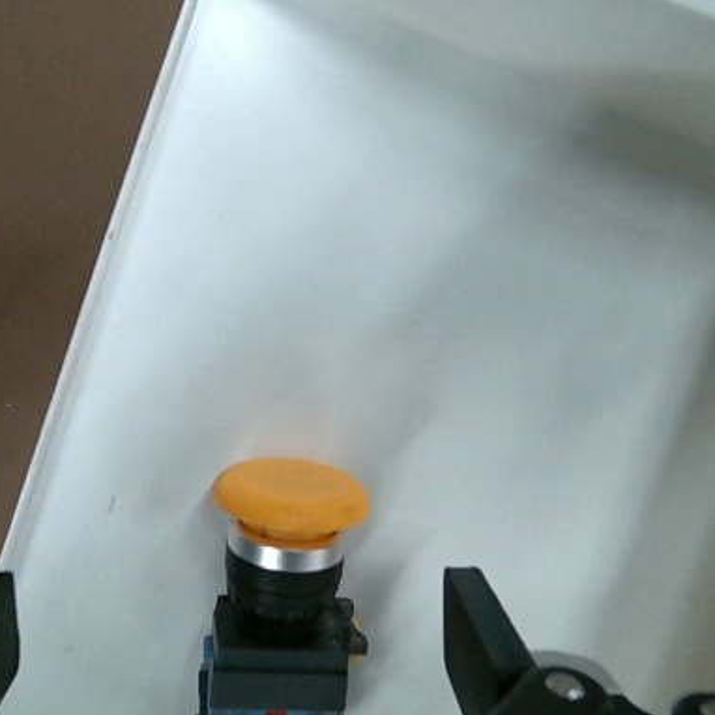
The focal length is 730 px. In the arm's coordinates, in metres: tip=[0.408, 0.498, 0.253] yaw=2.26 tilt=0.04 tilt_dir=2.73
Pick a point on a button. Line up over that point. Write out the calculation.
Button: at (285, 586)
Where the gripper would land: (230, 566)
Gap right in the image ≈ 0.013 m
Gap up in the image ≈ -0.003 m
Image right, in the arm's axes = (cos(yaw), sin(yaw)) = (cos(2.26), sin(2.26)) = (-0.636, 0.772)
Image up, in the arm's axes = (-sin(yaw), cos(yaw)) = (-0.772, -0.636)
Move = gap right × image right + gap up × image up = 0.013 × (-0.636, 0.772) + (-0.003) × (-0.772, -0.636) = (-0.006, 0.012) m
Goal = tip + move = (0.408, 0.498) + (-0.006, 0.012) = (0.402, 0.510) m
Length of the move = √((-0.006)² + 0.012²) = 0.013 m
Lined up before the move (within 0.02 m)? 0.013 < 0.02, so yes
